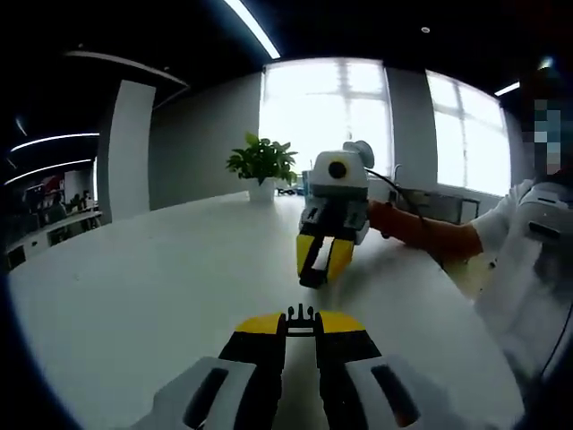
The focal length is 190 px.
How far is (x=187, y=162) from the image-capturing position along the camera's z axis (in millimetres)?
2585

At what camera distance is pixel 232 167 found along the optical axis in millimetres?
954

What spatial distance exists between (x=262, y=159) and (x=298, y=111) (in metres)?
1.719

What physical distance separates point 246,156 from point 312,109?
169.5cm

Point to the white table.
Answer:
(135, 296)

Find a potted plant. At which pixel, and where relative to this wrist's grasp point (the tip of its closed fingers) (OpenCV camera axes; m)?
[263, 162], offset (-0.146, -0.345, 0.738)

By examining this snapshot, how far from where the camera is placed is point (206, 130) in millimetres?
2402

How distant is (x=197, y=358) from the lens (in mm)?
104

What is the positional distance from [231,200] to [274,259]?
832 mm

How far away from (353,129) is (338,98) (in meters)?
0.461

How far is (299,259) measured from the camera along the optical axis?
194 mm

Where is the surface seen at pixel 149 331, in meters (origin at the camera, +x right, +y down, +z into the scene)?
(-0.140, 0.102, 0.119)

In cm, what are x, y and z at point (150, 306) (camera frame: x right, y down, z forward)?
(-16.5, 9.4, 15.5)

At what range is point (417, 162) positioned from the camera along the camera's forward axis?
1.880m

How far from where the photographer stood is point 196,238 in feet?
1.274

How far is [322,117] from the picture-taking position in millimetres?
2094

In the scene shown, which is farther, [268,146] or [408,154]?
[408,154]

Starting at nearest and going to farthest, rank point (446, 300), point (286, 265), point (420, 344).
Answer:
point (420, 344) → point (446, 300) → point (286, 265)

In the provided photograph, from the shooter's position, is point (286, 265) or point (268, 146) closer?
point (286, 265)
